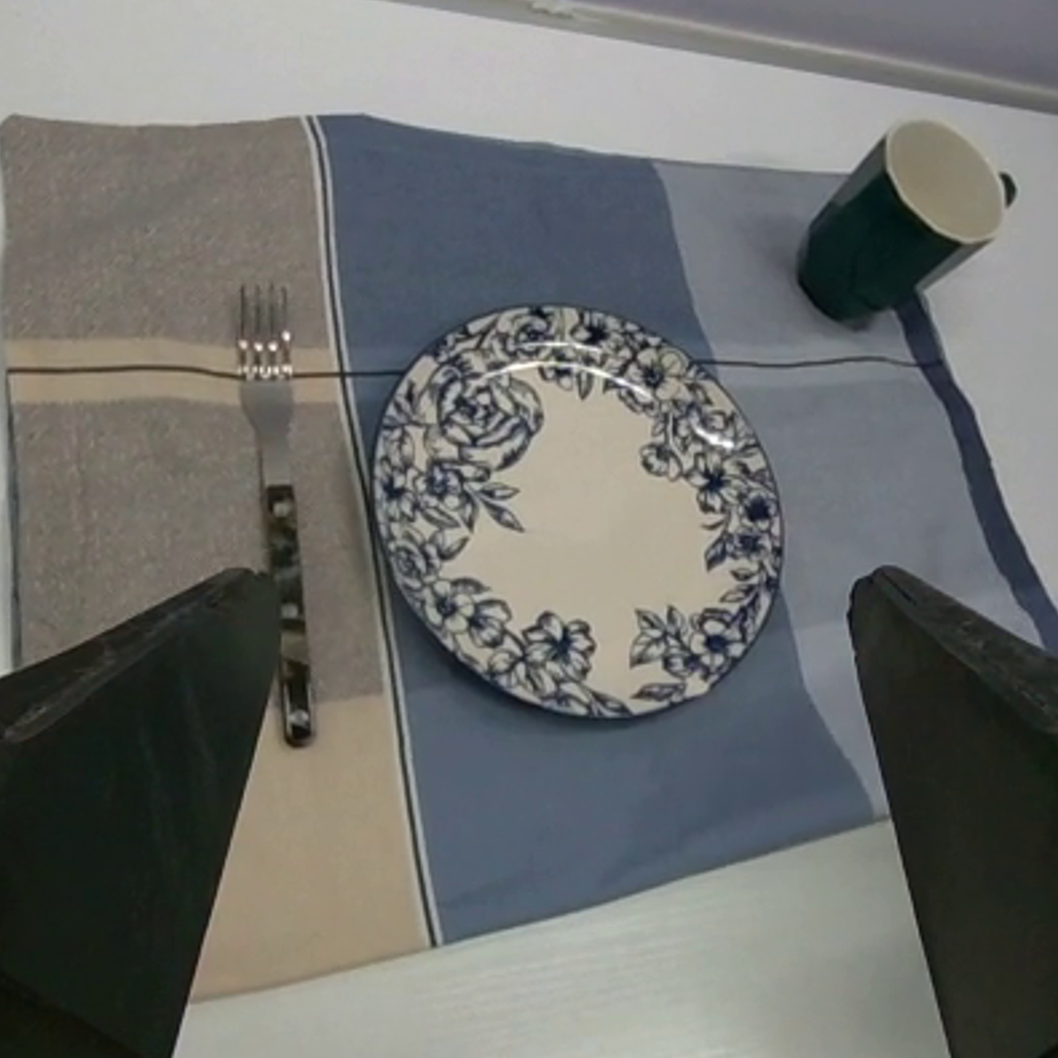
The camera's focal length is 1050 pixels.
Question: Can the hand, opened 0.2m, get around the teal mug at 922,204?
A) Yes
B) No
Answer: A

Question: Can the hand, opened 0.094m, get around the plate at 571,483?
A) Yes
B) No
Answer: B

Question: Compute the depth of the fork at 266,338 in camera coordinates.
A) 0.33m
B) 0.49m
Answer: B

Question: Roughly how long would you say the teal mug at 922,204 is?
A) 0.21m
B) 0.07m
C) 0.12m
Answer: C

